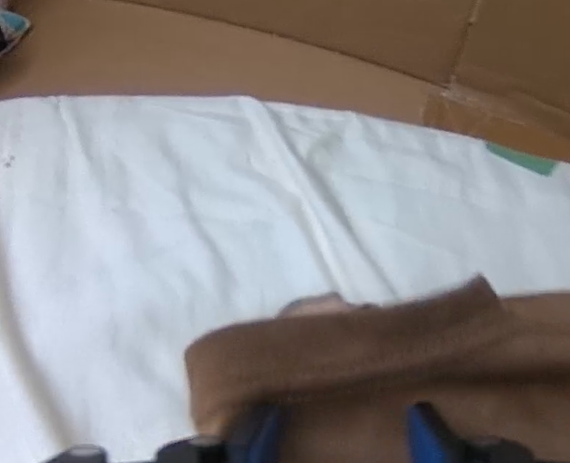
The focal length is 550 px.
### From where this photo was taken, how far away is pixel (254, 293)?
around 0.205m

### Which one is more distant from the lens: pixel (568, 165) or pixel (441, 252)?
pixel (568, 165)

### What is the depth separation between pixel (199, 455) and pixel (447, 110), the farther of the two?
around 0.215m

### Find the distance between pixel (283, 131) and the camera.
around 0.254m

### How far away from the viewer does pixel (370, 263) sit?
around 0.215m

### Measure the straight-line distance from pixel (199, 455) to pixel (283, 131).
around 0.186m

